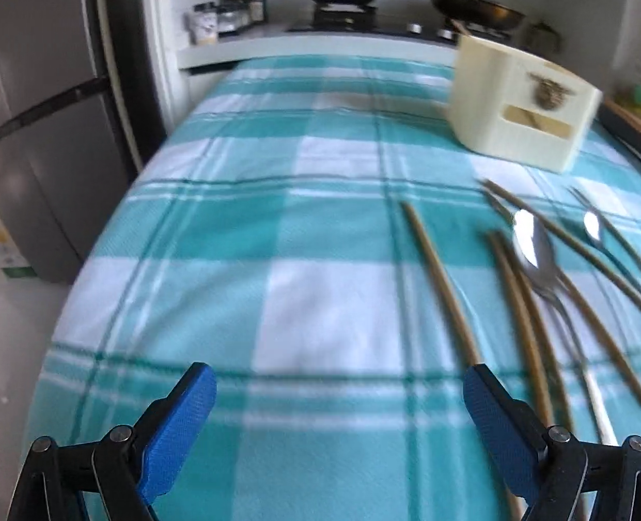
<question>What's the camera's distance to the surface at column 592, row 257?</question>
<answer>That's 20.1 centimetres.</answer>
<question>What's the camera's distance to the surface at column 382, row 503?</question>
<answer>That's 10.5 centimetres.</answer>
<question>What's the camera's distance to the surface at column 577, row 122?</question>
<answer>That's 24.7 centimetres.</answer>
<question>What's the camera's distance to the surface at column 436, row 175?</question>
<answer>That's 27.3 centimetres.</answer>
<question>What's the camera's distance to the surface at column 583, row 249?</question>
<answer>That's 20.7 centimetres.</answer>
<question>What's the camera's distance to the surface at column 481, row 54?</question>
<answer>That's 24.8 centimetres.</answer>
